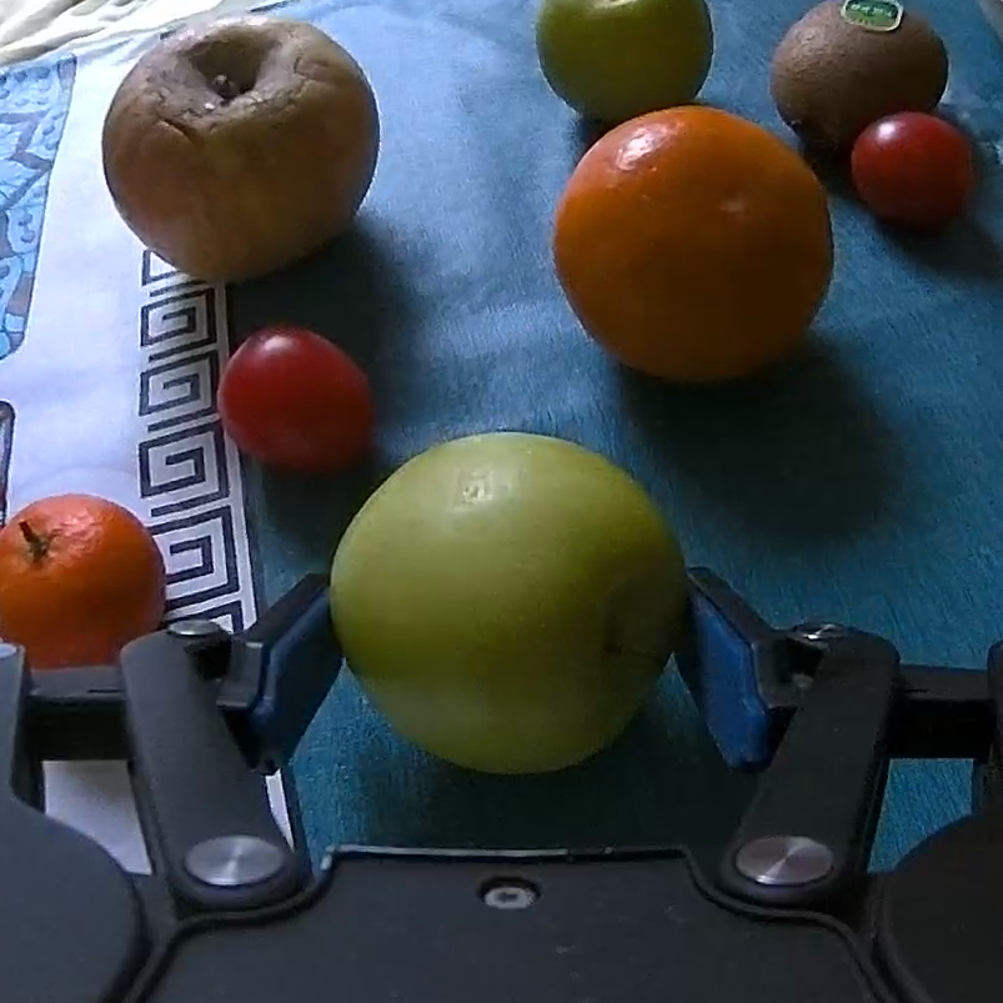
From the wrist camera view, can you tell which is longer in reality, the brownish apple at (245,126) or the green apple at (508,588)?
the brownish apple

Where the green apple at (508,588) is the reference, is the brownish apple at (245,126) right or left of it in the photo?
left

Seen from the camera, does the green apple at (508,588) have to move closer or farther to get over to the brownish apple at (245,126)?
farther

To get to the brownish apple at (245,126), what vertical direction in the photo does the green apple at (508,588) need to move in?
up

